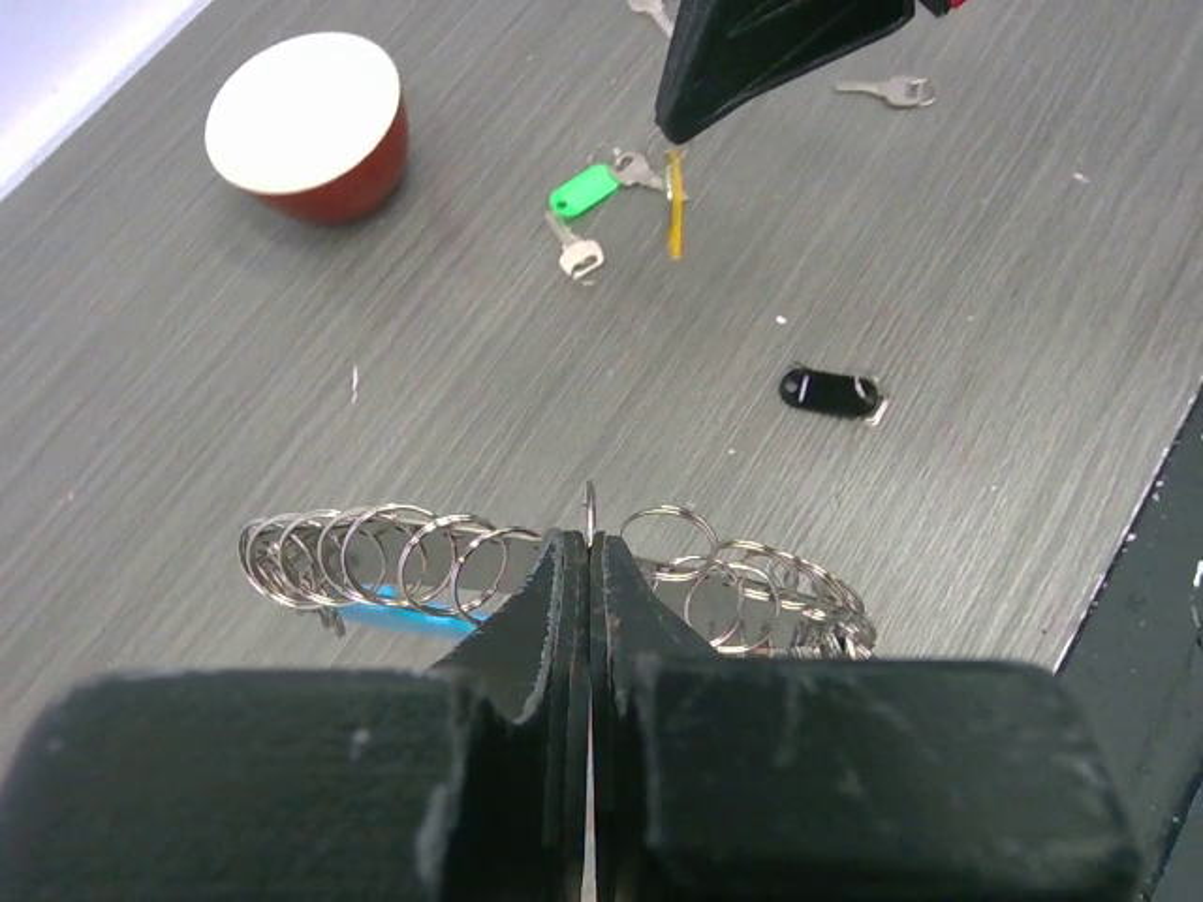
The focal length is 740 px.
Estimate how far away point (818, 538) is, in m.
0.352
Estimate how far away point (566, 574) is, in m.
0.114
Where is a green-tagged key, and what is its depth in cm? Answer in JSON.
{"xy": [587, 188], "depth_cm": 44.0}
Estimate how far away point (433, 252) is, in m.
0.445
